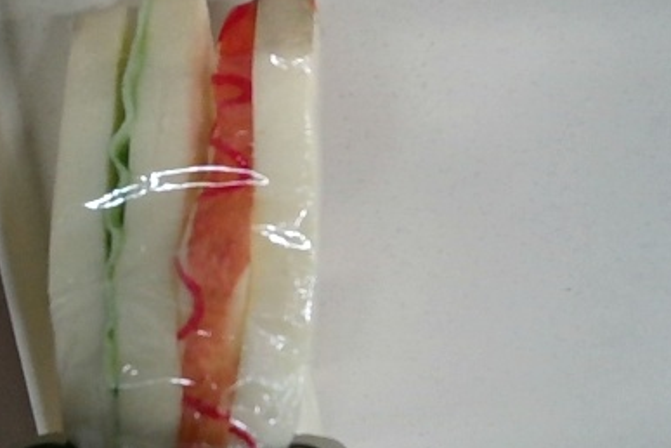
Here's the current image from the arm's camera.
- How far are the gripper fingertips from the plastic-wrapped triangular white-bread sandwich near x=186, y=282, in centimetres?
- The plastic-wrapped triangular white-bread sandwich near x=186, y=282 is 6.5 centimetres away.
